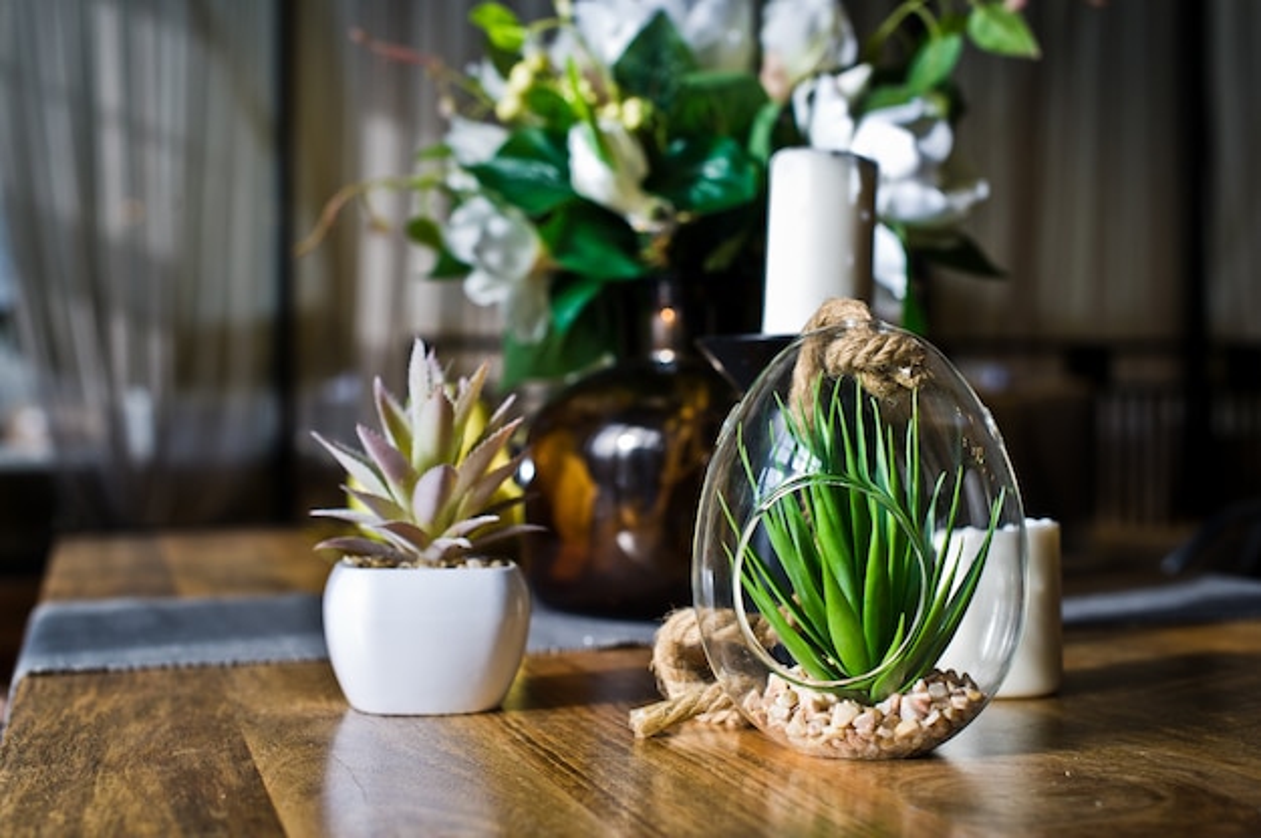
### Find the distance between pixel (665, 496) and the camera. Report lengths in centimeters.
123.6 cm.

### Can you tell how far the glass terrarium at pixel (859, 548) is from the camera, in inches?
35.0 in.

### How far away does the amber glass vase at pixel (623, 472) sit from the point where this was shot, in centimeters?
124.0 cm.

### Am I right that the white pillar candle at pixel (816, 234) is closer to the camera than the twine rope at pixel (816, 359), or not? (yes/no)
No.

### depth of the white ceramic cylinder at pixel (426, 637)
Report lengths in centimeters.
98.2 cm.

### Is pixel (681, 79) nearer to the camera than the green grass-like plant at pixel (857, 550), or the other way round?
The green grass-like plant at pixel (857, 550).

